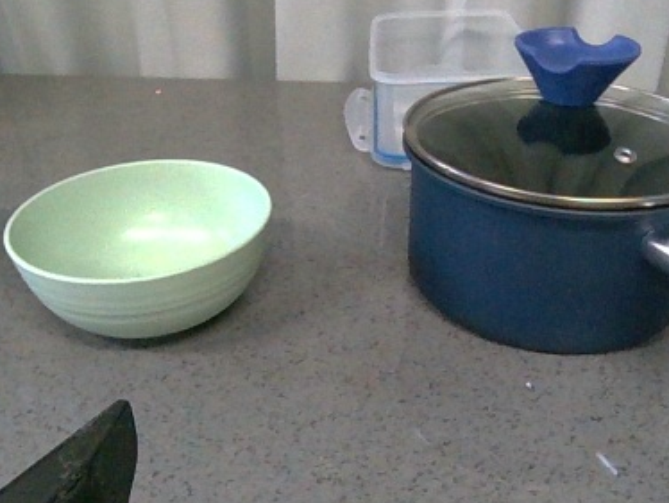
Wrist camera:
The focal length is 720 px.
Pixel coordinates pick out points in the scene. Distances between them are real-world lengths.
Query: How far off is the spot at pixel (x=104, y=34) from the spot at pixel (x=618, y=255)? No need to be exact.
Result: 63 centimeters
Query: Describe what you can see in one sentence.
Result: A pale green bowl, a dark blue pot with a glass lid and a clear plastic container sit on a speckled grey countertop in front of a pale curtain.
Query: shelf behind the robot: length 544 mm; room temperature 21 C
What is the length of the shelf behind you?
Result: 544 mm
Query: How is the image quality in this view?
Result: The picture is a little soft and grainy, but the main objects are easy to make out.
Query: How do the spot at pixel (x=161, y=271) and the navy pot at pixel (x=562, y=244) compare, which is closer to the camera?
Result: the navy pot at pixel (x=562, y=244)
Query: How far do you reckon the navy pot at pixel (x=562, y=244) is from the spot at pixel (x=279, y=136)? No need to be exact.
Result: 35 centimeters
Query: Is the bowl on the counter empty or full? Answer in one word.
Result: Empty
